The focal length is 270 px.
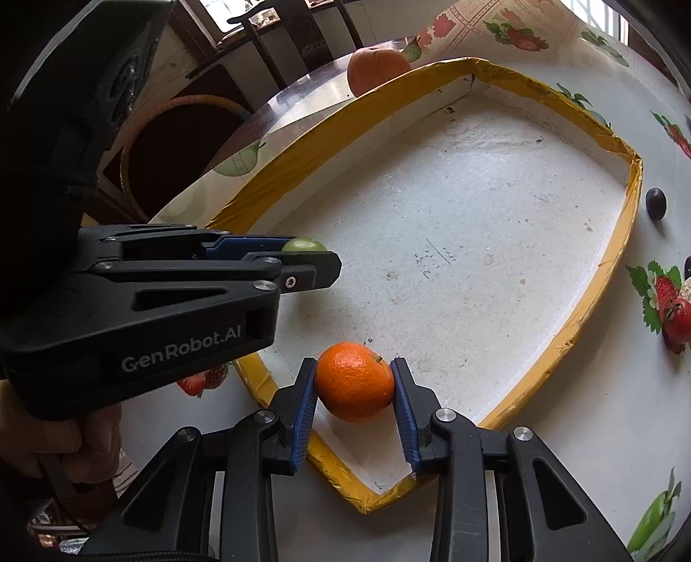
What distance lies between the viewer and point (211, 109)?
821 millimetres

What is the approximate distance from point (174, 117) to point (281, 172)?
1177 millimetres

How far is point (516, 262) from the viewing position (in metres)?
0.129

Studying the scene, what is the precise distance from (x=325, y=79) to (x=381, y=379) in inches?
20.34

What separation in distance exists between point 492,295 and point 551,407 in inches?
2.70

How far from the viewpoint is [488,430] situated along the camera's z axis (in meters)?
0.070

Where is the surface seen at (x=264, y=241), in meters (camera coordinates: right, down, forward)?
(-0.047, -0.030, 0.136)

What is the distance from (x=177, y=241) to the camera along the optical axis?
107 mm

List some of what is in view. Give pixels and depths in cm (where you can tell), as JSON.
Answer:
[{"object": "dark grape", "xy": [655, 203]}, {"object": "small orange", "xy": [355, 381], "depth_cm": 9.8}]

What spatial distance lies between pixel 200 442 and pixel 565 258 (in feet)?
0.634

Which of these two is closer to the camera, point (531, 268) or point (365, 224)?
point (531, 268)

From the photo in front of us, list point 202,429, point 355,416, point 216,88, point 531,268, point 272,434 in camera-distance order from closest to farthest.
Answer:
point 272,434, point 355,416, point 531,268, point 202,429, point 216,88

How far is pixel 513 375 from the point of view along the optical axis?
10.9cm

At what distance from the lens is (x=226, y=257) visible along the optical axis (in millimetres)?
122

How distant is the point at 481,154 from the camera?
0.164 metres

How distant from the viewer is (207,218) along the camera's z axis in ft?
0.635

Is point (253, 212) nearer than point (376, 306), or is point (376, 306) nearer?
point (376, 306)

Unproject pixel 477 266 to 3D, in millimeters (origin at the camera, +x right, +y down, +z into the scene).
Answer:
(69, -17, 136)
